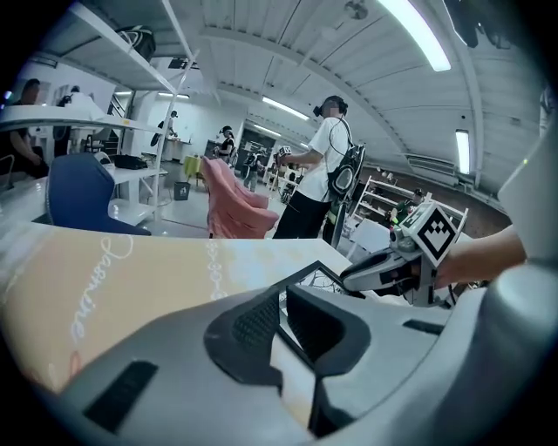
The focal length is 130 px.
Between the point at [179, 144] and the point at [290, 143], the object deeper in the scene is the point at [290, 143].
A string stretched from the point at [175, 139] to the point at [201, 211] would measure three hundred eighty-three centimetres.
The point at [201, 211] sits one hundred ninety-nine centimetres from the camera.
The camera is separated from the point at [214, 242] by twenty-three centimetres.
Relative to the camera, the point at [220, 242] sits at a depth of twenty-three centimetres.
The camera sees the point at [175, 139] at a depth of three hundred forty-two centimetres.
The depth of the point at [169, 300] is eleven centimetres.
